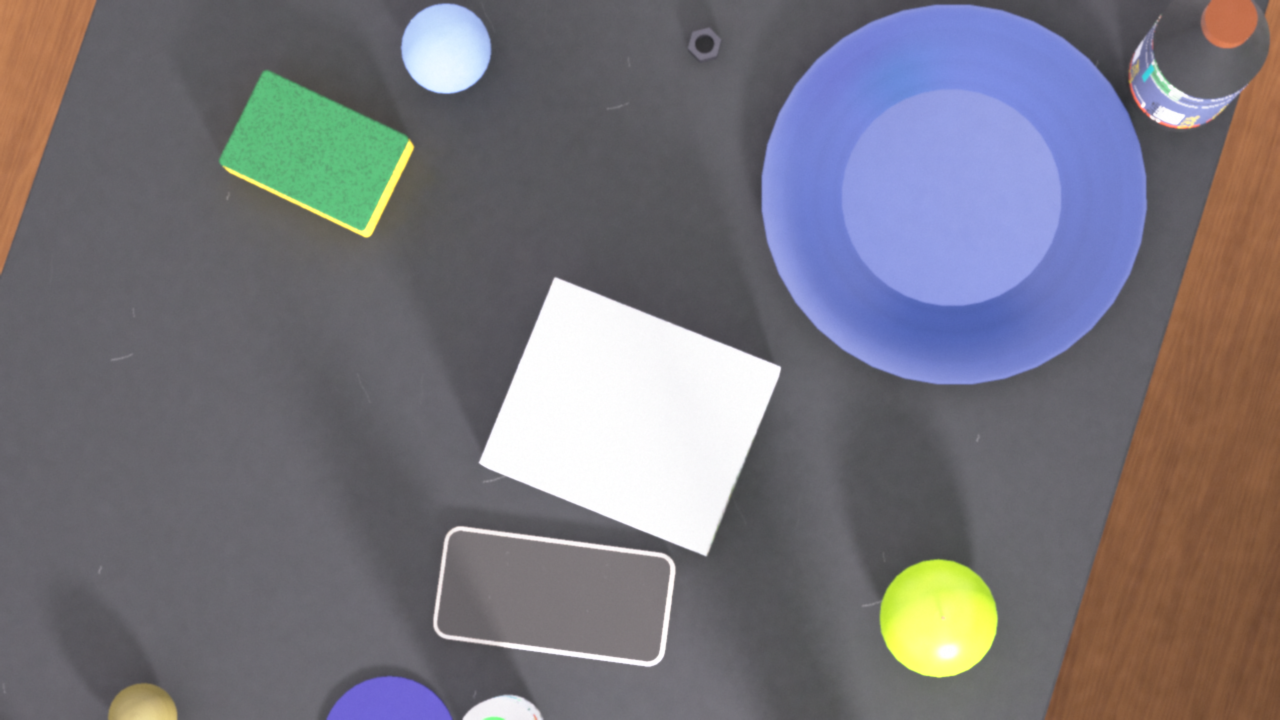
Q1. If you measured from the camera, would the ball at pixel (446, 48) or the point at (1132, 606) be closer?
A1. ball at pixel (446, 48)

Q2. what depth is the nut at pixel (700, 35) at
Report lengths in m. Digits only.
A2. 1.72

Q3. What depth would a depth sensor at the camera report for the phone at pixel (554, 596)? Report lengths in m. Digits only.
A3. 1.69

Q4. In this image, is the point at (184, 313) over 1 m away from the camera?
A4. Yes.

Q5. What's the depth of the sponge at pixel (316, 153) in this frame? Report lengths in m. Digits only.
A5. 1.70

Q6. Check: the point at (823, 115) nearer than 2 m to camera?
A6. Yes.

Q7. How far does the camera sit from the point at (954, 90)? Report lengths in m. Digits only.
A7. 1.72

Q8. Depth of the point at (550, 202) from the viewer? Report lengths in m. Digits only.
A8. 1.73

